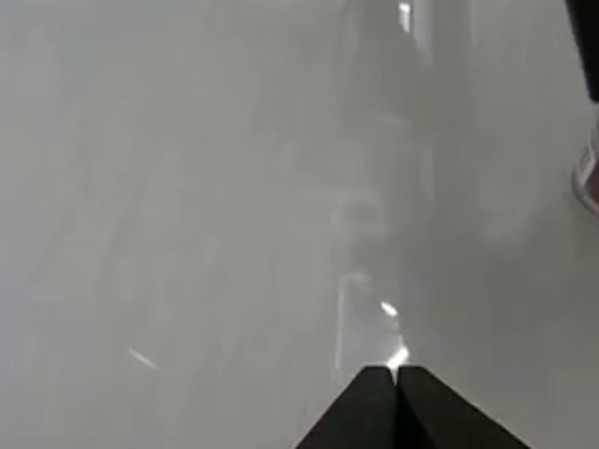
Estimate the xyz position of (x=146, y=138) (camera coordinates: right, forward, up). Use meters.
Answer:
(-0.068, 0.314, 0.038)

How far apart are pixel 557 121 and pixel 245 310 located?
0.16 metres

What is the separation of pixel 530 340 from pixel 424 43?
0.16m

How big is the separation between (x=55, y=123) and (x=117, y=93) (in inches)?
1.21

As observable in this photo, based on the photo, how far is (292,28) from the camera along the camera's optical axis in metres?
0.35

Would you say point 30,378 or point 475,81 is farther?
point 475,81

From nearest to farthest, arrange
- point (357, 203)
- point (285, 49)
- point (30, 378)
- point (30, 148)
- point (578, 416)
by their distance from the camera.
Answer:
1. point (578, 416)
2. point (30, 378)
3. point (357, 203)
4. point (30, 148)
5. point (285, 49)

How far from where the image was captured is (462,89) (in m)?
0.32

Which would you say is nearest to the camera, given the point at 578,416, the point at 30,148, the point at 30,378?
the point at 578,416

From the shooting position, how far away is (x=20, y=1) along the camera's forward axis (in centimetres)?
36.6

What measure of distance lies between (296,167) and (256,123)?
3.1 cm

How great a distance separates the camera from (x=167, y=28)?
1.148 ft

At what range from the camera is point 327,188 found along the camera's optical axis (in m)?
0.29

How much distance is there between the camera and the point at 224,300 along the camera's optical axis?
0.27 m

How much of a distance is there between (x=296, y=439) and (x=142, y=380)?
0.06 m

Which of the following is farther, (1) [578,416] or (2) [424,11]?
(2) [424,11]

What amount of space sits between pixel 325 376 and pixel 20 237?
14.1 cm

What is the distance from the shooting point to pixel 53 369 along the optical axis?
257mm

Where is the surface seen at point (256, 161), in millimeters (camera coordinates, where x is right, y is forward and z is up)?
(-18, 304, 27)

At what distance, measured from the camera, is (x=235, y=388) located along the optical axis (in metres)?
0.25

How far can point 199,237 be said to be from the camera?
0.28 metres

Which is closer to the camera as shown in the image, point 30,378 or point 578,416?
point 578,416

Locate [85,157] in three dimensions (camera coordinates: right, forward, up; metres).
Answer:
(-0.094, 0.310, 0.029)
